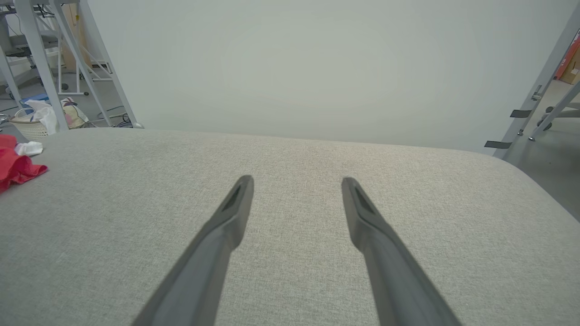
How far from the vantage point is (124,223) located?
0.897ft

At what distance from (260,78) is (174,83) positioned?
29.0cm

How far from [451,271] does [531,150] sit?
1.730 metres

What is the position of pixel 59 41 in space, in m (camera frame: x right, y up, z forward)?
(-2.081, 1.088, 1.877)

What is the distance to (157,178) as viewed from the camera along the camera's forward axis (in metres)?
0.344

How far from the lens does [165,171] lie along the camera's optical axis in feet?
1.176

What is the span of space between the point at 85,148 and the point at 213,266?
0.542 m

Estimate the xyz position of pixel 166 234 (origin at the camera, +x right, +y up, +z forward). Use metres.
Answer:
(-0.146, -0.085, 0.260)

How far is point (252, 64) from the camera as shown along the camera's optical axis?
0.604 m

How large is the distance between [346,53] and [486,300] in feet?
1.729

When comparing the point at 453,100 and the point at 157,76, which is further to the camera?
the point at 157,76

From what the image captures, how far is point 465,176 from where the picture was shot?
35.9cm

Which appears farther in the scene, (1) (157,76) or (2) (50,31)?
(2) (50,31)

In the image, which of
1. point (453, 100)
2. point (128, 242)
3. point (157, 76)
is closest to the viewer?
point (128, 242)

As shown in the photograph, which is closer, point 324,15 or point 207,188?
point 207,188

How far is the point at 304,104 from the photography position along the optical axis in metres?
0.642

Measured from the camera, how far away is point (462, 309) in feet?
0.643

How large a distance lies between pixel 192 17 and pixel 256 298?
2.139ft

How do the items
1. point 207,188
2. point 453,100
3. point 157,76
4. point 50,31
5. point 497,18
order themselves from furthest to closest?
point 50,31 → point 157,76 → point 453,100 → point 497,18 → point 207,188

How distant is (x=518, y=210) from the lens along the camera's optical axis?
0.299 metres

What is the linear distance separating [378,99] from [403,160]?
10.21 inches

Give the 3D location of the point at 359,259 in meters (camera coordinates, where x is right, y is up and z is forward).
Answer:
(0.074, -0.103, 0.234)

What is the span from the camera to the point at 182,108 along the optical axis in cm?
74.0
